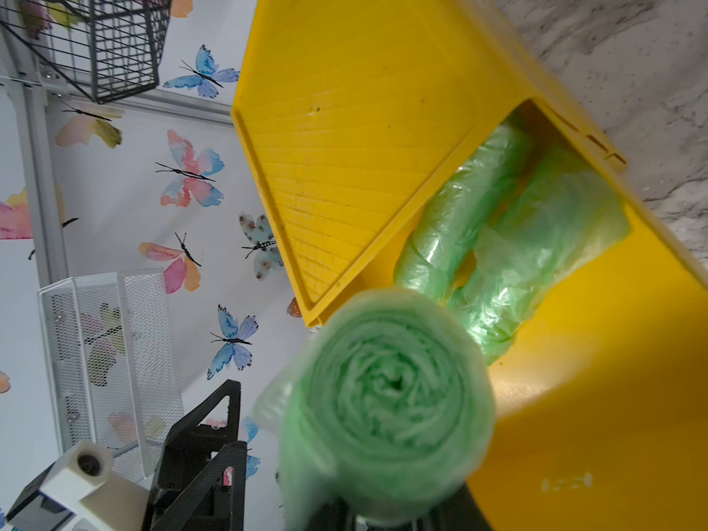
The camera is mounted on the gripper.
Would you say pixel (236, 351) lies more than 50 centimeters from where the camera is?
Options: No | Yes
Yes
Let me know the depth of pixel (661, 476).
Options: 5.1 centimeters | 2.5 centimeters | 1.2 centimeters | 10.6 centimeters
10.6 centimeters
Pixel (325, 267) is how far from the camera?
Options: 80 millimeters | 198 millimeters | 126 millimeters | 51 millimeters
198 millimeters
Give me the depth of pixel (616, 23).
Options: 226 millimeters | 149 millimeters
226 millimeters
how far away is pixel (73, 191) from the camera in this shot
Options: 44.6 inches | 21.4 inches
21.4 inches
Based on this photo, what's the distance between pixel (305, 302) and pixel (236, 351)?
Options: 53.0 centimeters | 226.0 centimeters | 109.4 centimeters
53.0 centimeters
